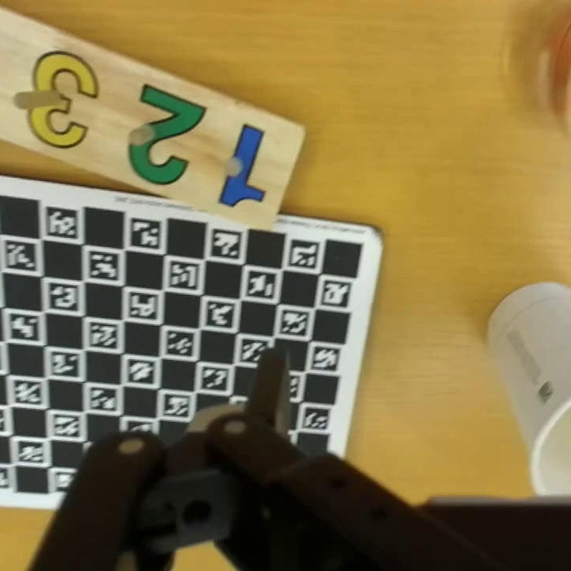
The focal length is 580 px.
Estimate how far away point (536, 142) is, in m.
0.29
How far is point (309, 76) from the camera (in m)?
0.27
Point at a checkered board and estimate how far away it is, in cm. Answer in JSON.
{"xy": [64, 341], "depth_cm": 30.9}
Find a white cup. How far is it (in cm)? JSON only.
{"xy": [533, 358], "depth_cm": 27.0}
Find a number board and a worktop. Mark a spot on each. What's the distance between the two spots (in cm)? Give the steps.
Number board: at (105, 135), depth ≈ 26.1 cm
Worktop: at (421, 158), depth ≈ 29.1 cm
Difference in the image plane ≈ 14.6 cm
Depth difference = 29.1 − 26.1 = 3.0 cm
Straight-line distance = √(difference in the image plane² + depth difference²) = √(14.6² + 3.0²) = 14.9 cm
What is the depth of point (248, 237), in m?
0.30
